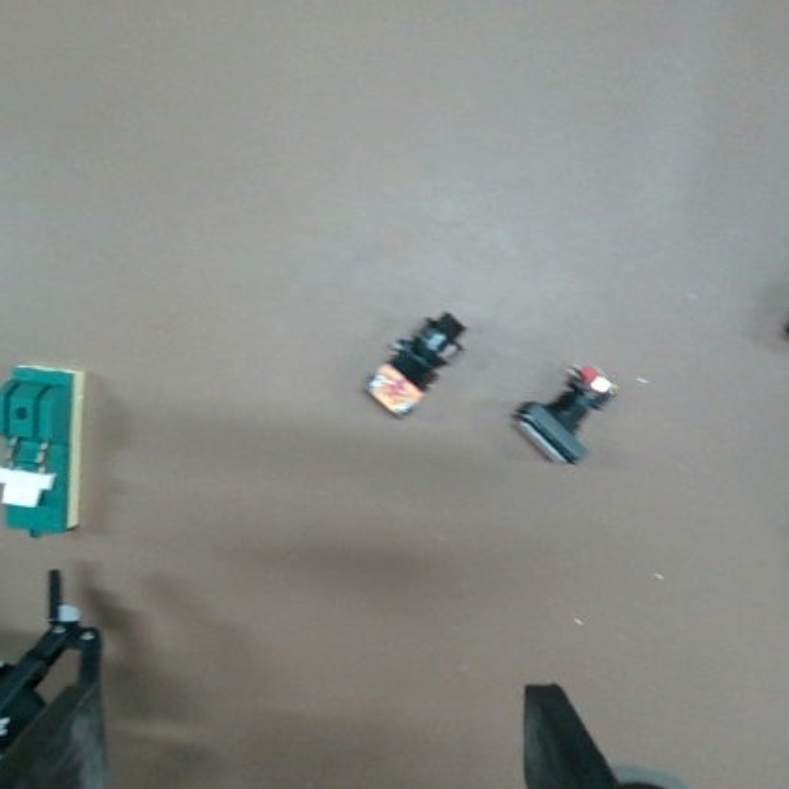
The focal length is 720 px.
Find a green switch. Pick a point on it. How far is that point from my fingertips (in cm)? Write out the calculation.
Where the fingertips would meet: pixel (308, 713), depth ~ 16.4 cm
Green switch: pixel (38, 405), depth ~ 50.0 cm
Ahead = object depth - fingertip depth = 50.0 - 16.4 = 33.6 cm
Right of the fingertips ~ -21.0 cm
Down from the fingertips ~ -9.1 cm
Distance = sqrt(ahead**2 + right**2 + down**2) = sqrt(33.6**2 + (-21.0)**2 + (-9.1)**2) = 40.7 cm
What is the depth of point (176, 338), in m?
0.530
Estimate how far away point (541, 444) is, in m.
0.502
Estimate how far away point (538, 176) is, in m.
0.494
